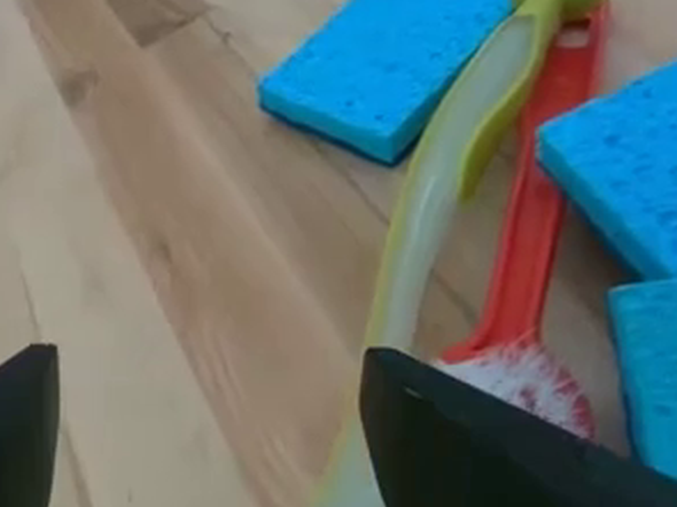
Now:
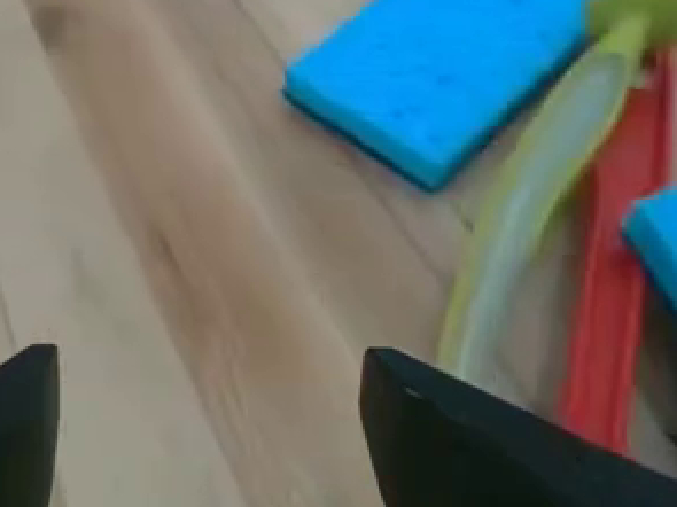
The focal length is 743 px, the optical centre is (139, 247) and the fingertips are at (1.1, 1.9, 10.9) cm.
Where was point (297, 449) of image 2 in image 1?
[274, 397]
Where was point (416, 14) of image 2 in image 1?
[366, 21]
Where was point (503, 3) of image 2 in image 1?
out of view
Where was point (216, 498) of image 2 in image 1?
[205, 446]
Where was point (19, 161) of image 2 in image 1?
[47, 199]
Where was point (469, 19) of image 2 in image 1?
[412, 16]
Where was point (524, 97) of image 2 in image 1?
[459, 68]
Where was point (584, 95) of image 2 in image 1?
[498, 53]
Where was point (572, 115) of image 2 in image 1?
[488, 72]
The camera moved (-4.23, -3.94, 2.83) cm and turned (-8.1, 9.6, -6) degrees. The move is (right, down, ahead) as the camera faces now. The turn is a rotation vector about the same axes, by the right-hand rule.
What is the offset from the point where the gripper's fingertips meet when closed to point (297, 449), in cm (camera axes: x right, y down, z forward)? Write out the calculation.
Match in image 1: (274, 397)
Lens distortion: small
With the camera's turn undone = (274, 397) rotated by (8.1, -9.6, 6) degrees = (136, 295)
Parallax in x = 136 − 297 = -161 px
Pixels from centre = 136 − 139 = -3 px
Depth = (focal length × move right − pixels from centre × move ahead) ÷ parallax = (743 × (-4.23) − (-3) × 2.83) ÷ (-161) = (-3142.89 − (-8.49)) ÷ (-161) = -3134.4 ÷ (-161) = 19.5 cm
Right of the camera = (x − centre x) × depth ÷ focal length = (297 − 139) × 19.5 ÷ 743 = 4.1 cm
Down from the camera = (y − centre y) × depth ÷ focal length = (449 − 247) × 19.5 ÷ 743 = 5.3 cm
Offset = (right, down, depth) − fingertips = (4.1, 5.3, 19.5) − (1.1, 1.9, 10.9) = (3.0, 3.4, 8.6) cm
Between the fingers? no
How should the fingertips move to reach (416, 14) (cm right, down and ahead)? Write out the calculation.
Match in image 1: (366, 21)
Lens distortion: small
With the camera's turn undone = (366, 21) rotated by (8.1, -9.6, 6) degrees = (271, -69)
Parallax in x = 271 − 416 = -145 px
Pixels from centre = 271 − 139 = 132 px
Depth = (focal length × move right − pixels from centre × move ahead) ÷ parallax = (743 × (-4.23) − 132 × 2.83) ÷ (-145) = (-3142.89 − 373.56) ÷ (-145) = -3516.45 ÷ (-145) = 24.3 cm
Right of the camera = (x − centre x) × depth ÷ focal length = (416 − 139) × 24.3 ÷ 743 = 9.1 cm
Down from the camera = (y − centre y) × depth ÷ focal length = (14 − 247) × 24.3 ÷ 743 = -7.6 cm
Offset = (right, down, depth) − fingertips = (9.1, -7.6, 24.3) − (1.1, 1.9, 10.9) = (8.0, -9.5, 13.4) cm
Between the fingers? no
